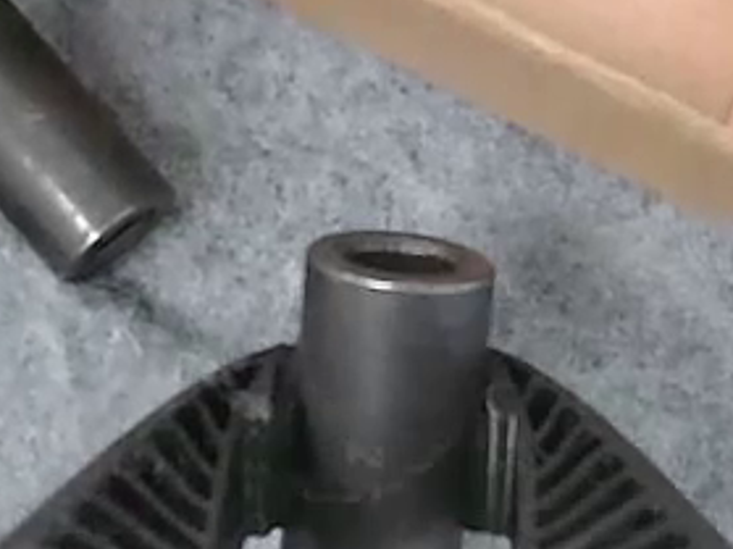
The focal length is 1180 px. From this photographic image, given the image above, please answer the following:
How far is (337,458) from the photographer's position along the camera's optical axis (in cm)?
11.6

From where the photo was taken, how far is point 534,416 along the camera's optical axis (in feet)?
0.40

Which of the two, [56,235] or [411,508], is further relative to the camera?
[56,235]

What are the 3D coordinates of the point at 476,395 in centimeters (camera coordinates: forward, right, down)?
(11.9, 1.1, 1.2)

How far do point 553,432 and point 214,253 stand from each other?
61mm

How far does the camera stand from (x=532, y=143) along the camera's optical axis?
0.17 metres

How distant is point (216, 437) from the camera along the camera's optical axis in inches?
4.45

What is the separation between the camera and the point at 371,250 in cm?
12.4

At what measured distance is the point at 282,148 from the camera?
16.3cm

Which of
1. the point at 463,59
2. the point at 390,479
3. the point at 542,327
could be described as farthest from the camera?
the point at 542,327

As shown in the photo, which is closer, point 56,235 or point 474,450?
point 474,450

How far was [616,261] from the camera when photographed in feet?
0.54

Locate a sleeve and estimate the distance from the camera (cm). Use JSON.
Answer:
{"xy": [390, 355], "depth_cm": 11.2}

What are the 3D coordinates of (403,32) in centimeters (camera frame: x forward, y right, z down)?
(14.5, 0.4, -3.0)

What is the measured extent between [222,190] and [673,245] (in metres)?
0.06

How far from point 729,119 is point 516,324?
1.69 inches

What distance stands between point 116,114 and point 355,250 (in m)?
0.06

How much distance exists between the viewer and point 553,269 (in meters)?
0.16
